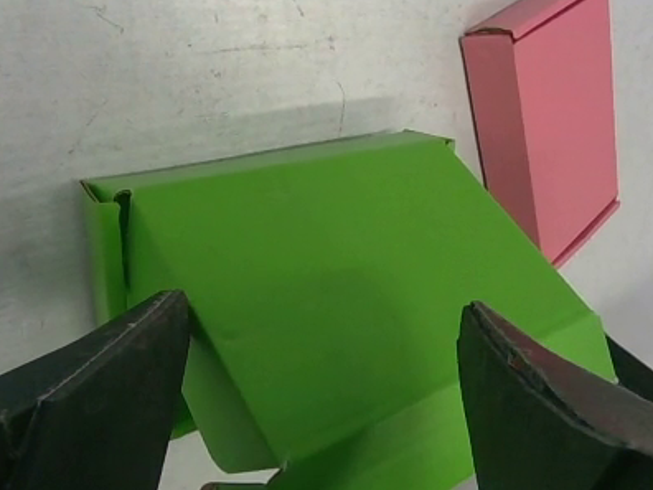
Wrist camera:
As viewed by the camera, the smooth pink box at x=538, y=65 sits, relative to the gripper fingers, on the right.
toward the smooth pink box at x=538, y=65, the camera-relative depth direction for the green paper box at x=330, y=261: farther
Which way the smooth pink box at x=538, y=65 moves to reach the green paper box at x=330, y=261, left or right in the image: left.
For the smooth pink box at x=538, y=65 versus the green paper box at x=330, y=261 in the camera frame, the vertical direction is up.
